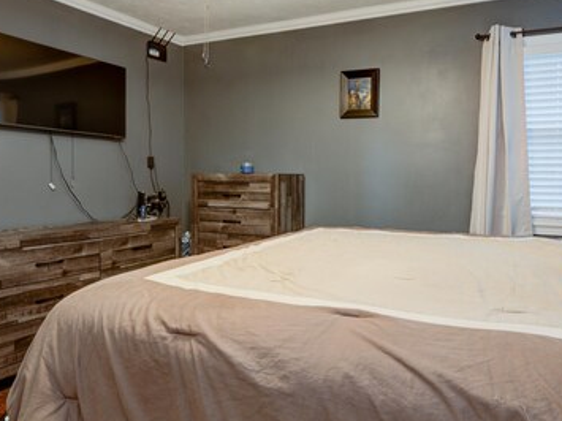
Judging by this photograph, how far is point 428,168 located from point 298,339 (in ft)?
8.31

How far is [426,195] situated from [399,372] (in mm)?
2547

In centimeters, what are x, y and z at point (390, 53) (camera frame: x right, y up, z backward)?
(90, 129, -320)

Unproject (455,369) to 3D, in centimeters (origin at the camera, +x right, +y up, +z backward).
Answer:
(35, -31, -79)

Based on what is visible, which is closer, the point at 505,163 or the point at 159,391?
the point at 159,391

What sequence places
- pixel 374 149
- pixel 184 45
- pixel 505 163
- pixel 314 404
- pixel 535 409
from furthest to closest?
pixel 184 45 > pixel 374 149 > pixel 505 163 > pixel 314 404 > pixel 535 409

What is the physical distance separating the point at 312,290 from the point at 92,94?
286 centimetres

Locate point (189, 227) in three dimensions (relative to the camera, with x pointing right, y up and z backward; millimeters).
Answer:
(-893, -153, -4339)

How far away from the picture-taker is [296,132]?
3.68m

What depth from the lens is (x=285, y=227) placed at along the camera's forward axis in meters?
3.47

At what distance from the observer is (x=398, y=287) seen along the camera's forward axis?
129 centimetres

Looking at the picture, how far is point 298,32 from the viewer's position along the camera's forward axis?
3.58 meters

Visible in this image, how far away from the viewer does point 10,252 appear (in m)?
2.50

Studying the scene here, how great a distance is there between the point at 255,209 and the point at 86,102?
1.53 metres

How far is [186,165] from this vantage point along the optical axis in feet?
14.2

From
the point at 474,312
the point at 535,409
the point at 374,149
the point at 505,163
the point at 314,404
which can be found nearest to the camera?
the point at 535,409

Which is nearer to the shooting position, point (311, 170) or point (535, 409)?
point (535, 409)

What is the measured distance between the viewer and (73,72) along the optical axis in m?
3.24

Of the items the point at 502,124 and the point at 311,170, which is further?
the point at 311,170

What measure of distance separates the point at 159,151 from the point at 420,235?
2693mm

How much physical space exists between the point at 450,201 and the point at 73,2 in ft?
10.6

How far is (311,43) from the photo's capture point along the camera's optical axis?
3.53m

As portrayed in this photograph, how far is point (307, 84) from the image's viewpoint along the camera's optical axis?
358cm
